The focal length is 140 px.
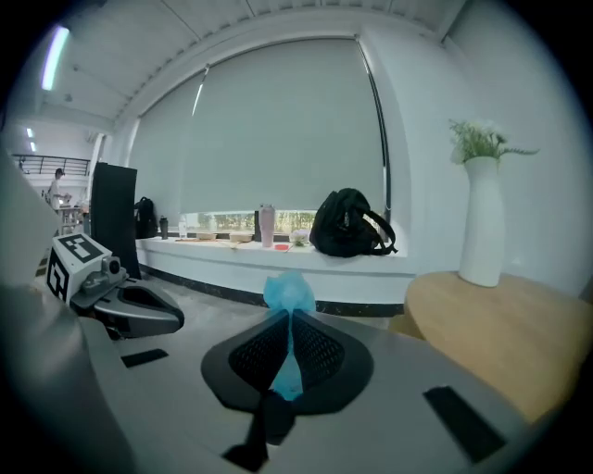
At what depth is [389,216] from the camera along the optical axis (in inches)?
32.44

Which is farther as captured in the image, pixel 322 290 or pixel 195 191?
pixel 195 191

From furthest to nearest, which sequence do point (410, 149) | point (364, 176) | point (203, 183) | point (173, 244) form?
point (203, 183), point (173, 244), point (364, 176), point (410, 149)

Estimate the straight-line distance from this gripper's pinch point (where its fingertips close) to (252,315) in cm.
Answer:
79.2

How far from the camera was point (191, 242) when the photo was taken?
0.98 m

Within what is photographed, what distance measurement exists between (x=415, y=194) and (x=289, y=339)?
0.85 m

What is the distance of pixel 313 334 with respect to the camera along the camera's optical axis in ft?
0.27

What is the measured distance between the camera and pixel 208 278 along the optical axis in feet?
2.95

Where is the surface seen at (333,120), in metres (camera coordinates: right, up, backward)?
(0.283, 0.865, -0.803)

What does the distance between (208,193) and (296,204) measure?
29.86 inches

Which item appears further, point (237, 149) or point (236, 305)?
point (237, 149)

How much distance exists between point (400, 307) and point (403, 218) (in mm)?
523

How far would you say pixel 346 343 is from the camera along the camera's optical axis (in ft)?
0.20

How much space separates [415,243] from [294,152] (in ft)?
3.10

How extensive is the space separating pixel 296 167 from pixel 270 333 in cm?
99.7

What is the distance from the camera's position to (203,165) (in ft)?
3.32

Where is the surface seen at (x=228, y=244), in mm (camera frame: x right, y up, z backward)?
(-441, -26, -897)

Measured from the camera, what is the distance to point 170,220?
1.17 meters

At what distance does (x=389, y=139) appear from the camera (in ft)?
2.35

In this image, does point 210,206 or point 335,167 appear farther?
point 210,206

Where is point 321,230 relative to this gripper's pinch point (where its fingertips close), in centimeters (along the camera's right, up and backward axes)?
(13.9, 10.6, -55.9)

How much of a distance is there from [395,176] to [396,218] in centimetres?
27.4

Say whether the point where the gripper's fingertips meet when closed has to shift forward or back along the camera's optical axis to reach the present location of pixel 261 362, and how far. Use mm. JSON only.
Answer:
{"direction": "back", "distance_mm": 33}

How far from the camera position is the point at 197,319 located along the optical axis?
2.114ft

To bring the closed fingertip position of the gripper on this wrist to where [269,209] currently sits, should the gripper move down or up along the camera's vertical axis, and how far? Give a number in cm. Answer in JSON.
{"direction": "up", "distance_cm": 23.6}

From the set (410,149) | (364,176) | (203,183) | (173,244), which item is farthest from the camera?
(203,183)

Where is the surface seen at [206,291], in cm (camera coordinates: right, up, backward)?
(-66.0, -37.9, -92.5)
